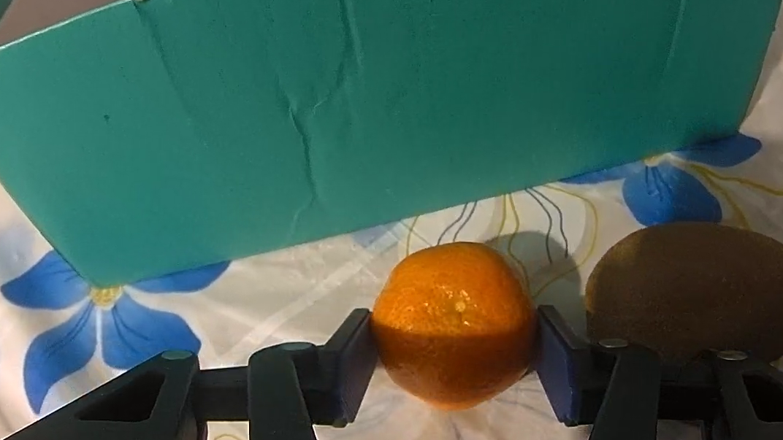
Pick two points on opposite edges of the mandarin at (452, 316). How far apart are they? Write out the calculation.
True size ~ 4.1 cm
Endpoints: (435, 246), (475, 406)
Size in the image = sqrt((475 - 435)**2 + (406 - 246)**2) = 165 px
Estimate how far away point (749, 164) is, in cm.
20.5
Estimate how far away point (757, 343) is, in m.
0.123
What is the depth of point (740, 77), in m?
0.190
